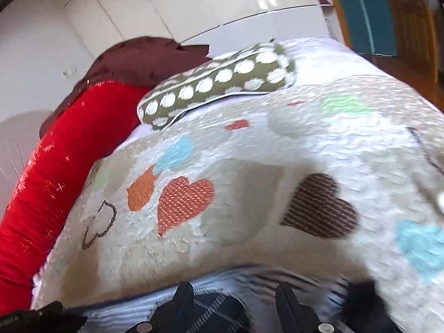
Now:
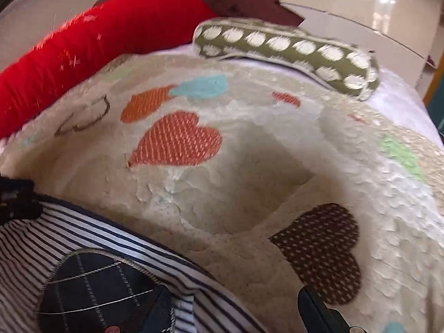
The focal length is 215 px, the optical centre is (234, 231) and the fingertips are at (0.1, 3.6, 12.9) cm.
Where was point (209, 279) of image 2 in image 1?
[257, 269]
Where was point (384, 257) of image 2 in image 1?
[365, 185]
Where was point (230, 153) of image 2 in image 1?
[224, 188]
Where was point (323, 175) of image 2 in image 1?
[292, 162]
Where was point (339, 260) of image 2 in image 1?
[334, 208]
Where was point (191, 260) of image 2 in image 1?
[238, 266]
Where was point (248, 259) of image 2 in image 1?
[275, 244]
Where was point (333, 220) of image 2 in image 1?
[315, 187]
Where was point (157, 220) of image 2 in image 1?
[202, 257]
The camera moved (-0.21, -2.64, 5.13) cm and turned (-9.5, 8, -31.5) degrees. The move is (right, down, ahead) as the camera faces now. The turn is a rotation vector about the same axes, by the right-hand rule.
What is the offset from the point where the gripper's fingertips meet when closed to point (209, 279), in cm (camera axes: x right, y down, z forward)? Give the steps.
In image 1: (257, 269)
Lens distortion: small
Corrected for the turn = (257, 269) rotated by (9.5, -8, 31.5) degrees = (215, 233)
Shift in y = 233 - 279 = -46 px
Pixels from centre = 233 - 231 = 2 px
Depth = (focal length * move down - pixels from centre * move ahead) / shift = (215 * (-2.64) - 2 * 5.13) / (-46) = (-567.6 - 10.26) / (-46) = -577.86 / (-46) = 12.6 cm
Right of the camera = (x - centre x) * depth / focal length = (209 - 234) * 12.6 / 215 = -1.5 cm
Down from the camera = (y - centre y) * depth / focal length = (279 - 231) * 12.6 / 215 = 2.8 cm
From the fingertips = (right, down, depth) - fingertips = (-1.5, 2.8, 12.6) - (0.1, 3.6, 12.9) = (-1.6, -0.8, -0.3) cm
Is that point where the fingertips would close? yes
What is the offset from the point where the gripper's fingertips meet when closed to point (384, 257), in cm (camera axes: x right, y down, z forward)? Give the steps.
In image 1: (365, 185)
Lens distortion: too large to triangulate
Depth ~ 13.5 cm
Right of the camera ~ 11.5 cm
Down from the camera ~ 2.0 cm
From the fingertips = (right, down, depth) - fingertips = (11.5, 2.0, 13.5) - (0.1, 3.6, 12.9) = (11.4, -1.6, 0.6) cm
Is that point where the fingertips would close? no
